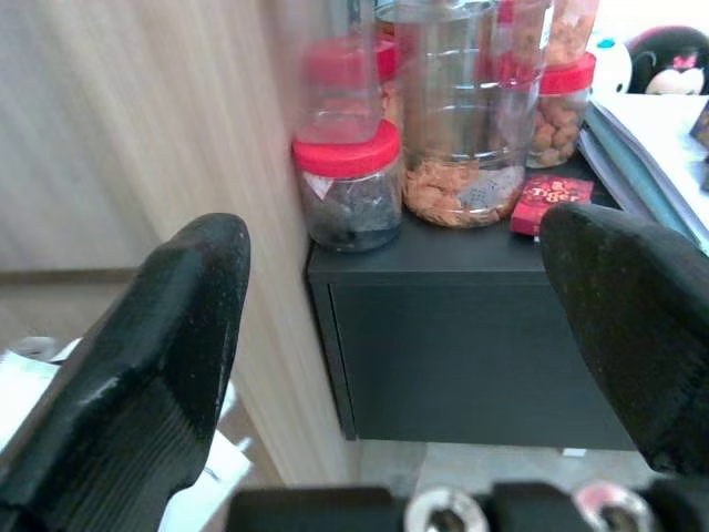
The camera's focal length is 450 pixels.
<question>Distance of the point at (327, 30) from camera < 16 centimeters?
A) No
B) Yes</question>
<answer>A</answer>
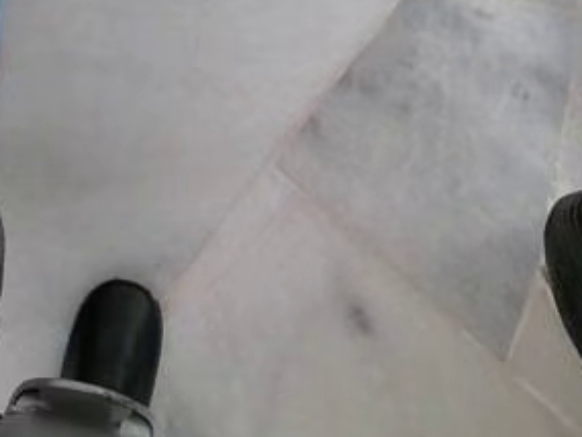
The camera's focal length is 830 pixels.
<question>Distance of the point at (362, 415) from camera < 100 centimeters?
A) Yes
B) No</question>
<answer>A</answer>
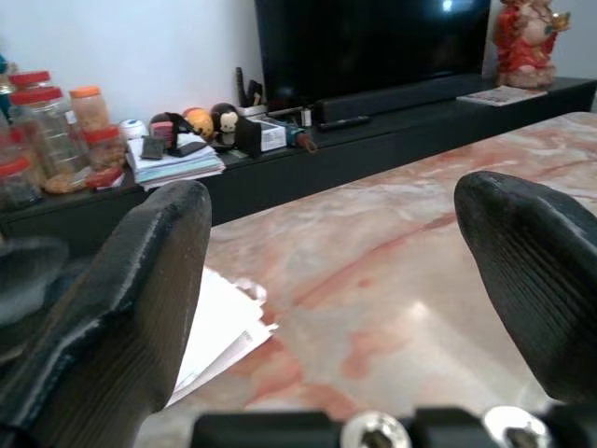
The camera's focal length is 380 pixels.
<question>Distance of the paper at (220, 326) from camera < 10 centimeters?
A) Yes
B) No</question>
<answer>B</answer>
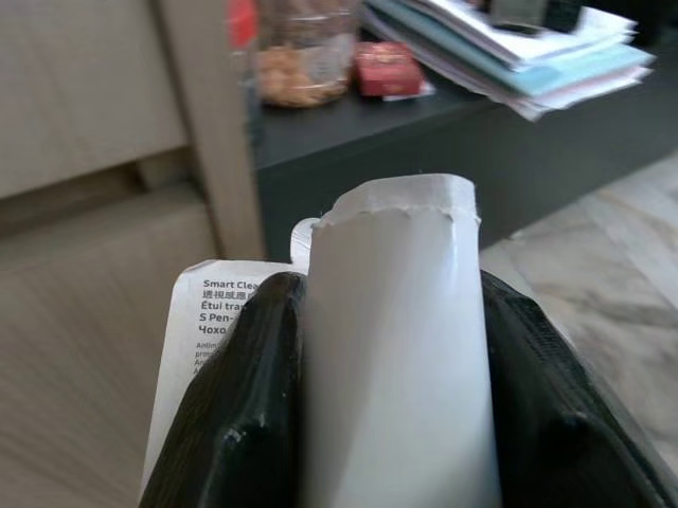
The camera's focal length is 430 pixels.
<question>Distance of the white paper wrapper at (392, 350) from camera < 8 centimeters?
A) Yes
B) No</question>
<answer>A</answer>
